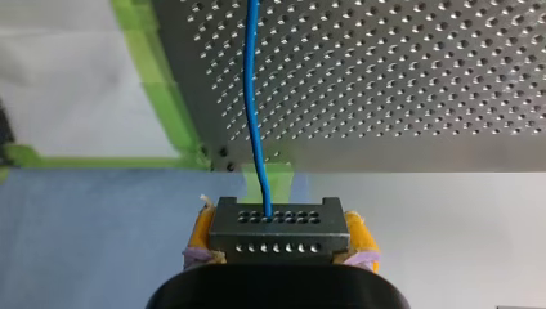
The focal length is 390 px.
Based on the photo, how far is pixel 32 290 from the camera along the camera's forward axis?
0.773 meters

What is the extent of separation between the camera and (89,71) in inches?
18.04

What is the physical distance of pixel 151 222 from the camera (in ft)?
2.353

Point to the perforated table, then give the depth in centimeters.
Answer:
[417, 77], 38.5 centimeters

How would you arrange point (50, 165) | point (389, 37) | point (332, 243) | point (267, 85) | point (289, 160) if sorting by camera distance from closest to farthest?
point (332, 243)
point (389, 37)
point (267, 85)
point (289, 160)
point (50, 165)

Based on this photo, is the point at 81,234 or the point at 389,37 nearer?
the point at 389,37

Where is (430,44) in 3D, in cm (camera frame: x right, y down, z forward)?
(14.3, -11.1, 35.8)

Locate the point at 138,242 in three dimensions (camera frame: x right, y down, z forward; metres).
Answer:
(-0.257, 0.146, 0.733)

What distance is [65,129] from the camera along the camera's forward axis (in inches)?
21.59

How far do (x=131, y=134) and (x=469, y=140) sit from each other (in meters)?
0.422

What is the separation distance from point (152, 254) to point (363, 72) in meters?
0.544

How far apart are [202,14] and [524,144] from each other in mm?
368

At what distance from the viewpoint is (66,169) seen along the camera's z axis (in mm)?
644

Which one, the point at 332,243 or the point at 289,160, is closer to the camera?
the point at 332,243

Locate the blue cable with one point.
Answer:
[253, 97]

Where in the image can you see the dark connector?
(277, 223)

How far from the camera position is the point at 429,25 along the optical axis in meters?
0.345

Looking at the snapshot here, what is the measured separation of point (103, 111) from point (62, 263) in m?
0.402

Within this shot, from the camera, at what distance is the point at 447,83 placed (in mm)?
385

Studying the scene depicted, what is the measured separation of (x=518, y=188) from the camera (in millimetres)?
480
